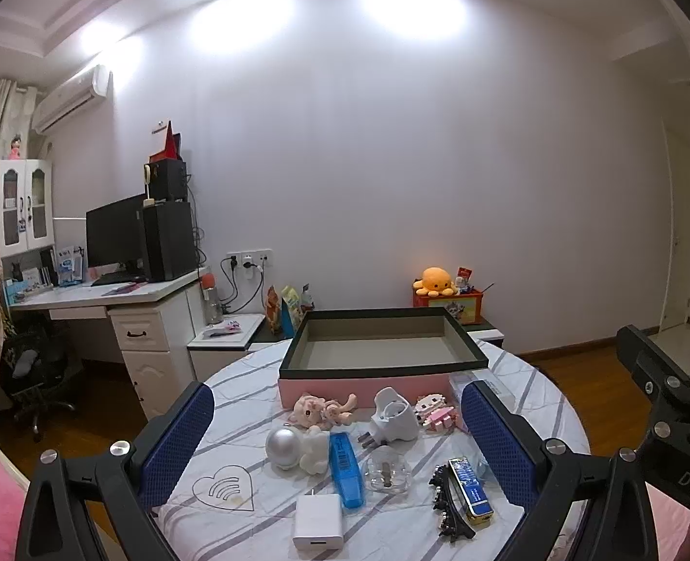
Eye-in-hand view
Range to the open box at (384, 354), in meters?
Around 0.513m
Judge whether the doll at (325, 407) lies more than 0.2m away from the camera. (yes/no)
Yes
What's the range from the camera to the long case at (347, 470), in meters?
Around 0.247m
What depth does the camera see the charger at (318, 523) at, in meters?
Around 0.177m
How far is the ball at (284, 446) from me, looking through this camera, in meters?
Around 0.259m
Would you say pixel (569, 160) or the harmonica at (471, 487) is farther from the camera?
Pixel (569, 160)
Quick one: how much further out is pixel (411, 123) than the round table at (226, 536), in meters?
Around 1.212m
